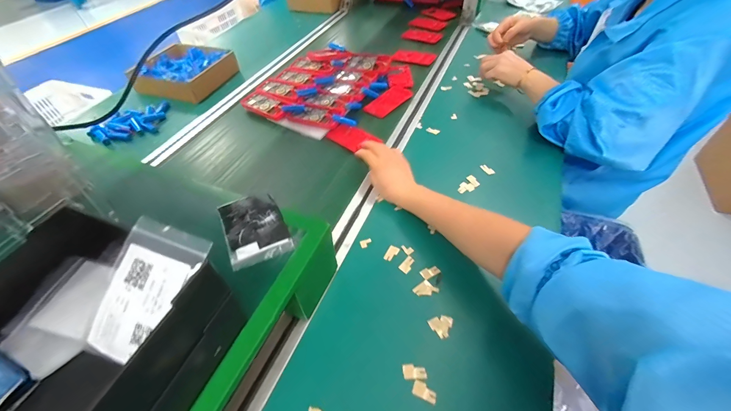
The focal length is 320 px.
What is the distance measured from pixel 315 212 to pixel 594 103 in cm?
52.7

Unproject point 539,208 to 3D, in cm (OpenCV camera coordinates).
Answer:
(35.4, 0.6, 64.9)

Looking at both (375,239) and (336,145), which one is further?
(336,145)

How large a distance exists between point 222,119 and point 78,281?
53.4 cm

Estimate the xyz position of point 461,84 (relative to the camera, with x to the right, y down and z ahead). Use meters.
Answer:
(0.247, -0.310, 0.815)

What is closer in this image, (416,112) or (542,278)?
(542,278)

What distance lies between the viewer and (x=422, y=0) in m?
1.19

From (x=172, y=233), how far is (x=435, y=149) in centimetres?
55.7

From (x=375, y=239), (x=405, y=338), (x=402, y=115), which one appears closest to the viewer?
(x=405, y=338)

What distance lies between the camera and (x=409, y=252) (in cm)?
49.2

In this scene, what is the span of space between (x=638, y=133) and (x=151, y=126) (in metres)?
0.97

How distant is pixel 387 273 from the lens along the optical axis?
493 millimetres

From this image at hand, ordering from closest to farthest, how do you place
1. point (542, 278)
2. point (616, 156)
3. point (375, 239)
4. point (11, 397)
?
point (11, 397) → point (542, 278) → point (375, 239) → point (616, 156)

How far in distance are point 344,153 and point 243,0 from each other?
227.1 cm

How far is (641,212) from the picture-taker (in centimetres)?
175.9

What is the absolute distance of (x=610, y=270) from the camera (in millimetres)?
282

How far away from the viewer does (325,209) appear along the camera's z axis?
0.58m

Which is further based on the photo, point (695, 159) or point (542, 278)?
point (695, 159)

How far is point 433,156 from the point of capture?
2.284ft

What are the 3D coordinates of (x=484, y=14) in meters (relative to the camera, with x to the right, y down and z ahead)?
(0.454, -0.728, 1.212)

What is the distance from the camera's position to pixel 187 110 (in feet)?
2.57

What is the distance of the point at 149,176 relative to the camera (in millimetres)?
482

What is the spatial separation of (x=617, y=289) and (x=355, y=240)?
13.15 inches
